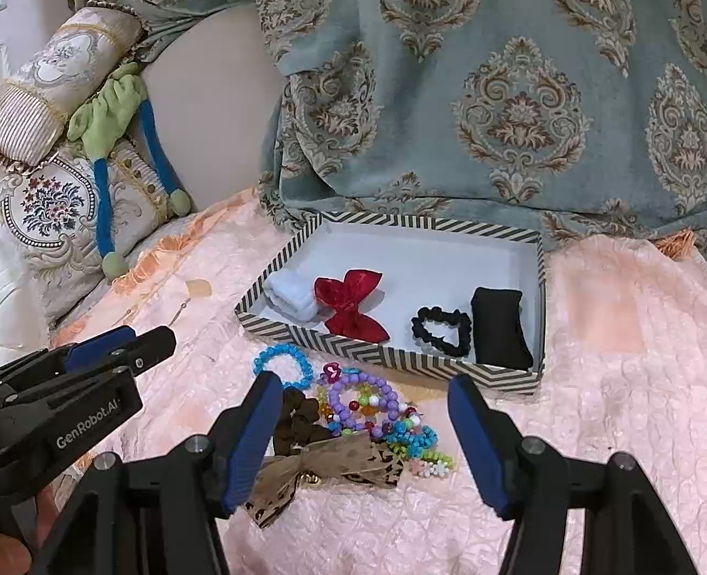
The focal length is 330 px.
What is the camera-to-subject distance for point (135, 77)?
66.2 centimetres

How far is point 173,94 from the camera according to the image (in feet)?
2.19

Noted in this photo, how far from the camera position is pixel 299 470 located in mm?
225

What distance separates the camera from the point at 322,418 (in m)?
0.28

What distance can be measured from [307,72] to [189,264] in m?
0.39

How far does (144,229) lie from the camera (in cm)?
73.1

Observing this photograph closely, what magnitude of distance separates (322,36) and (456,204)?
370 millimetres

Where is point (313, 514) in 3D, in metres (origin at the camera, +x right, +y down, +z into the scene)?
(-0.032, 0.173, 0.211)

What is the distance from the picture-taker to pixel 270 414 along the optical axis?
0.10 meters

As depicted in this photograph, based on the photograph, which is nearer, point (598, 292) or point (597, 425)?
point (597, 425)

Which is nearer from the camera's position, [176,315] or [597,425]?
[597,425]

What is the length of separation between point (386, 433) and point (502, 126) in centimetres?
43.9

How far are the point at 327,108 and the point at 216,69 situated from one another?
13.19 inches

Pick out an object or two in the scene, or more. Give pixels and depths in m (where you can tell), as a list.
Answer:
- shallow black-and-white zigzag-striped cardboard tray (398,358): 0.291 m
- black scrunchie (442,330): 0.336 m
- hanging teal damask curtain (485,83): 0.402 m
- peach quilted bedspread (620,383): 0.233 m
- white towelling band (290,298)
- black folded cloth (501,326): 0.286 m

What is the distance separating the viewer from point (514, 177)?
1.410ft

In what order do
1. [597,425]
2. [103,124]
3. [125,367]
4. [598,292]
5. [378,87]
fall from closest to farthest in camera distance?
[125,367]
[597,425]
[598,292]
[378,87]
[103,124]

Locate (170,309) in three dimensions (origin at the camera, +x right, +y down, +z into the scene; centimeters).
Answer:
(-28.5, 3.4, 46.2)

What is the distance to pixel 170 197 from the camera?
0.80m
